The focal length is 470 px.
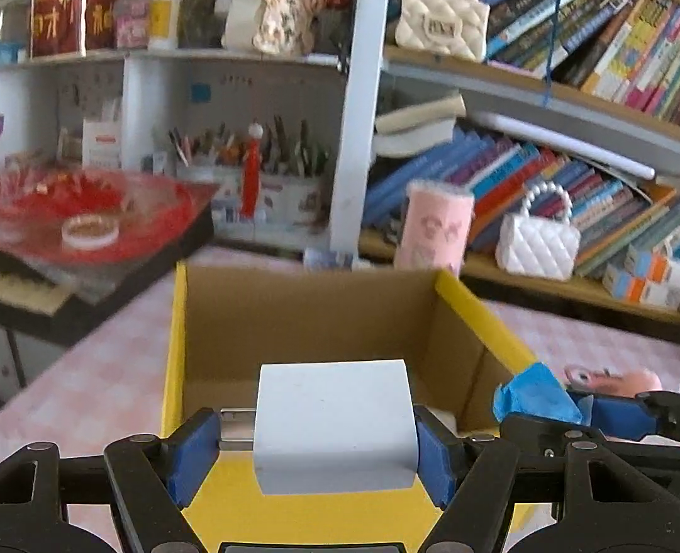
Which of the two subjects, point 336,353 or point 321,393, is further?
point 336,353

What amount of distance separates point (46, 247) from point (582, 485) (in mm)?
594

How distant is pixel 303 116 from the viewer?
89.4 centimetres

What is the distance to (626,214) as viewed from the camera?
672mm

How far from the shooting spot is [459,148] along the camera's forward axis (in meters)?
0.692

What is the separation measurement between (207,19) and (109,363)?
0.594m

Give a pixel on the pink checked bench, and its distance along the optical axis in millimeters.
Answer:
(73, 404), 350 millimeters

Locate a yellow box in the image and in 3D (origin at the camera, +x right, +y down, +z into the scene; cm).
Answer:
[312, 509], at (-1.3, 11.7, 21.6)

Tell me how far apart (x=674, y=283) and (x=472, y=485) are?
30.34 inches

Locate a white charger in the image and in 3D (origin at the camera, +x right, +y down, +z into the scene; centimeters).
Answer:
[334,424], at (-0.1, 4.0, 12.4)

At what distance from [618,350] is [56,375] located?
2.281ft

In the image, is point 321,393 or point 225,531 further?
point 225,531

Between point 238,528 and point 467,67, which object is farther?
point 467,67

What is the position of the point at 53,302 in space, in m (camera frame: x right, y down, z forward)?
(-0.329, 0.026, 0.469)

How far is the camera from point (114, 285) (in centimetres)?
48.2

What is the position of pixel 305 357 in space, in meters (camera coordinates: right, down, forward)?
(-0.031, 0.074, 0.425)

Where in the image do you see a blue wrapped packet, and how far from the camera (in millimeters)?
(532, 393), 194 millimeters

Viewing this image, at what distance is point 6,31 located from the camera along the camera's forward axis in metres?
0.733

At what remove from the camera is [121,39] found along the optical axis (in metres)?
0.703

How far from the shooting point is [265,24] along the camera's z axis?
0.546m

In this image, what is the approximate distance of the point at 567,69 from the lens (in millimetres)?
625
